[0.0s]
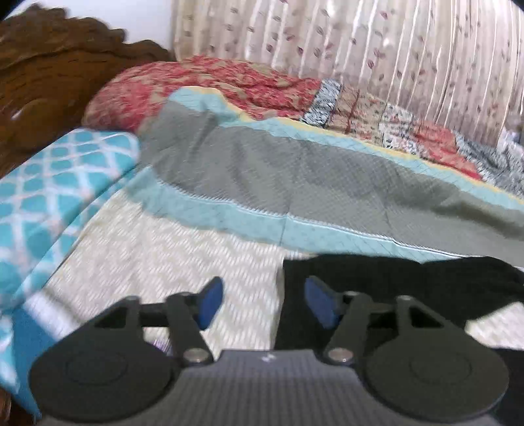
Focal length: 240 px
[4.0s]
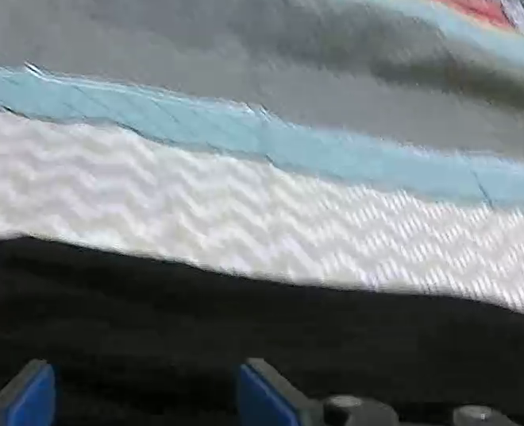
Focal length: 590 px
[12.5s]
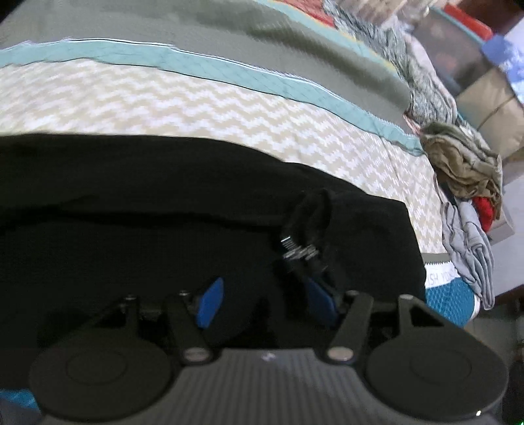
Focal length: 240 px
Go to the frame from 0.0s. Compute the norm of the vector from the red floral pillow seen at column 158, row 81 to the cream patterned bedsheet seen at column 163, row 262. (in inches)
23.4 in.
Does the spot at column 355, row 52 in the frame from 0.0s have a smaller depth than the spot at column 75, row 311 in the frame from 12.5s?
No.
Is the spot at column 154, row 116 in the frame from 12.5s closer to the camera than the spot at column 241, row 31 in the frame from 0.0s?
Yes.
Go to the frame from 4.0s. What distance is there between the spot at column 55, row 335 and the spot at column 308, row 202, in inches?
10.9 in.
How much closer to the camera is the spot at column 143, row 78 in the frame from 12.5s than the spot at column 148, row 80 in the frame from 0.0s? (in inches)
13.8 in.
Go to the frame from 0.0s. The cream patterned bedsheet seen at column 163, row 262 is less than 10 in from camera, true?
No.
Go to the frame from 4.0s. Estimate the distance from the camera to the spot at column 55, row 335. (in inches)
9.1 in.
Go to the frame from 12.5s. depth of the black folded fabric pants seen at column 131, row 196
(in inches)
6.7 in.
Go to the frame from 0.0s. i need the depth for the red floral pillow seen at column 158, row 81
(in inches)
24.7 in.
